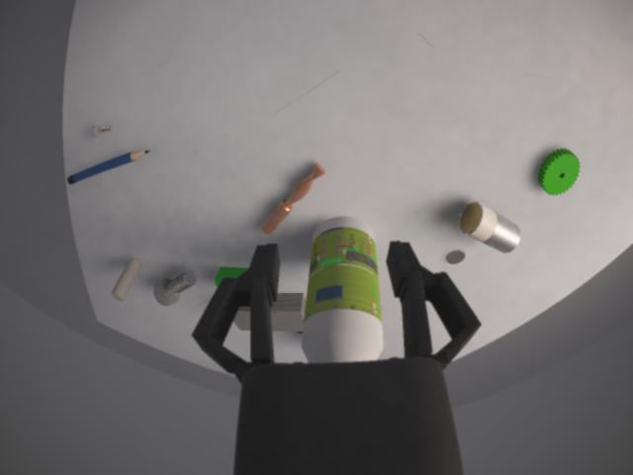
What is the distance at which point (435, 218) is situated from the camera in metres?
0.265

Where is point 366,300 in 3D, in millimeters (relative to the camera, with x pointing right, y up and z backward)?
(37, -47, -210)

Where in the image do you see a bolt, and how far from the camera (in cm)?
[99, 130], 20.6 cm

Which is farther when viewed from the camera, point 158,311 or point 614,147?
point 158,311

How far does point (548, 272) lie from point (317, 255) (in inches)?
12.99

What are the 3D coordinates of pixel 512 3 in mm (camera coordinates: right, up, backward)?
(138, 164, -121)

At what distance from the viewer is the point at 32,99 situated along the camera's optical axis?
2.751ft

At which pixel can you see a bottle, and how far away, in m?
(342, 294), 0.210 m

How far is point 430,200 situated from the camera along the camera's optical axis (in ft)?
0.825

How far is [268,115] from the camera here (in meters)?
0.207

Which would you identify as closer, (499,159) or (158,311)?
(499,159)

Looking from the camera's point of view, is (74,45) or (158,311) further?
(158,311)

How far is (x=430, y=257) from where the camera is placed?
1.000 ft

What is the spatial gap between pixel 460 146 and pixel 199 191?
241 mm

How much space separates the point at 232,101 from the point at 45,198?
6.823ft

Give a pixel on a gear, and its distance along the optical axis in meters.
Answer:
[559, 171], 0.198 meters

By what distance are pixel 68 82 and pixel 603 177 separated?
0.559 m

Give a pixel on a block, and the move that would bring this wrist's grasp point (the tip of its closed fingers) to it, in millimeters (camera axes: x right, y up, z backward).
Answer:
[281,314], offset (-54, -88, -193)

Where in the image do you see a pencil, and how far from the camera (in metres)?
[106, 165], 0.232 metres

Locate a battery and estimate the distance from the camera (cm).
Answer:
[489,228], 22.7 cm

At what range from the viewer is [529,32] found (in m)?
0.132

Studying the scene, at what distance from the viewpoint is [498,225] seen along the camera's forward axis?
0.229 m

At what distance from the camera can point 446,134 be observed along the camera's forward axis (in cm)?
20.4
